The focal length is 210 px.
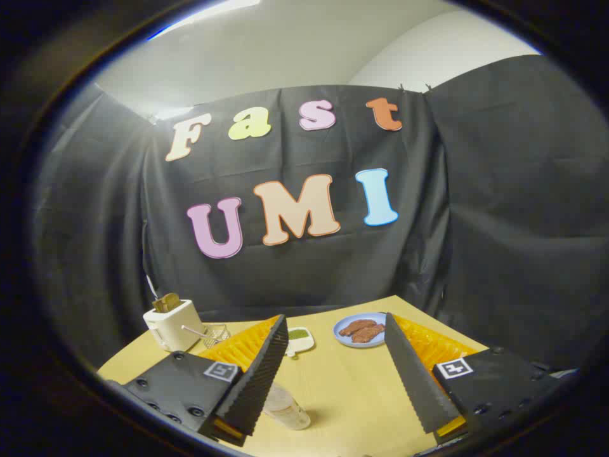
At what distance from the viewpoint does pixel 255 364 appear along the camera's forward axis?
8.1cm

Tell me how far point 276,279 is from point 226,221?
39.8 cm

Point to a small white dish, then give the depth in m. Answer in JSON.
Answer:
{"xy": [300, 341], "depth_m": 0.539}

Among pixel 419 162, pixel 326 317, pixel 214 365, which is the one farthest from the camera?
pixel 419 162

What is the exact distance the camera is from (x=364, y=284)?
0.884 m

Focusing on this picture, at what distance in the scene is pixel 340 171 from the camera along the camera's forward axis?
924mm

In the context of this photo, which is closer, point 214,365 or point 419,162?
point 214,365

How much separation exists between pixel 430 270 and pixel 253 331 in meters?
0.932

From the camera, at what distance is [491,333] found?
0.512 meters

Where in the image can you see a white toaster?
[174, 325]

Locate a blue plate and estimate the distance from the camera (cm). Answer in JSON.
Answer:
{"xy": [343, 329], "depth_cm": 56.4}

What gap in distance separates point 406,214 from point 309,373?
2.689ft

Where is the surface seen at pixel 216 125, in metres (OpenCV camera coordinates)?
(-0.527, -0.663, 0.971)

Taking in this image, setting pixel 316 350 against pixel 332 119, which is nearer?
pixel 316 350

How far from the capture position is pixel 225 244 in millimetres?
962

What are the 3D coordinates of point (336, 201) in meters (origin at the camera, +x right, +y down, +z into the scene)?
(0.141, -0.140, 0.924)

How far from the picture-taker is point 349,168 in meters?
0.922

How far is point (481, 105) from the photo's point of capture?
1.595 feet

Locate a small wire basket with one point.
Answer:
[216, 332]

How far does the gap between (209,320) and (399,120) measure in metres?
1.609

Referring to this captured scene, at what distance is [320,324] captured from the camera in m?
0.649
